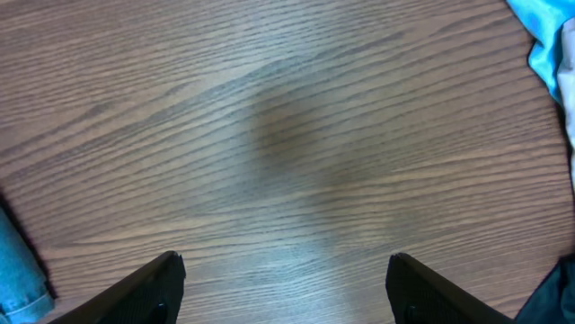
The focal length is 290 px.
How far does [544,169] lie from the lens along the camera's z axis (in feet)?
0.898

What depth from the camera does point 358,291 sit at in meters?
0.301

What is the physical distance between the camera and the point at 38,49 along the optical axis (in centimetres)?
24.4

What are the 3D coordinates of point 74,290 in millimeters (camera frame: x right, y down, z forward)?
(-216, 133, 296)

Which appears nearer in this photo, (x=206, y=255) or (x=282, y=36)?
(x=282, y=36)

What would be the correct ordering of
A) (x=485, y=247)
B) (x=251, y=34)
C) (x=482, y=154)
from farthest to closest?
(x=485, y=247), (x=482, y=154), (x=251, y=34)

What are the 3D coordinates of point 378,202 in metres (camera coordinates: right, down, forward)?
(0.090, 0.040, 0.279)

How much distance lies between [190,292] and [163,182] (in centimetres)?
12.0

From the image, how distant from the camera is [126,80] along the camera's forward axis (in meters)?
0.251

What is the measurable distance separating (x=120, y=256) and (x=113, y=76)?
0.567 ft

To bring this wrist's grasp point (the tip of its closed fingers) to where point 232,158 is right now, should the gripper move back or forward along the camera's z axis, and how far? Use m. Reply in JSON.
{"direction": "forward", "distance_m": 0.173}

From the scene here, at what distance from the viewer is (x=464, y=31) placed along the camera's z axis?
0.805ft

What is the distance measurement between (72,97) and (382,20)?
0.904ft

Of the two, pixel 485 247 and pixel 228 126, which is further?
pixel 485 247

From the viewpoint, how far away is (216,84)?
9.95 inches

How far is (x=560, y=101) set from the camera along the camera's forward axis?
0.838ft

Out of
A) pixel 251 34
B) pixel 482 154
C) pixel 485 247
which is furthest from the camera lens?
pixel 485 247

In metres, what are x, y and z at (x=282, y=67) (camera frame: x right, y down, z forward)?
(-0.002, -0.080, 0.250)

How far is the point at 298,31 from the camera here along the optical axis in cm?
24.4

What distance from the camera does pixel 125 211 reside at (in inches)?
10.94

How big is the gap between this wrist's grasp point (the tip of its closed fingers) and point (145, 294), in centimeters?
4.2

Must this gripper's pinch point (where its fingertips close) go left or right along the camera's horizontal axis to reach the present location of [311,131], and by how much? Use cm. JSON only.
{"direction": "right", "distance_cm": 2.4}

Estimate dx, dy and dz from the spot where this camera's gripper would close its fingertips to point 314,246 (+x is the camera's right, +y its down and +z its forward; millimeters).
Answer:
(29, 49, 194)

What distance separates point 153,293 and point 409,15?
0.267 metres

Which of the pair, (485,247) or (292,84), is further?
(485,247)

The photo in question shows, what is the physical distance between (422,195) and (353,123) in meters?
0.098

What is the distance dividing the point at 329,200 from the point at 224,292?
0.476ft
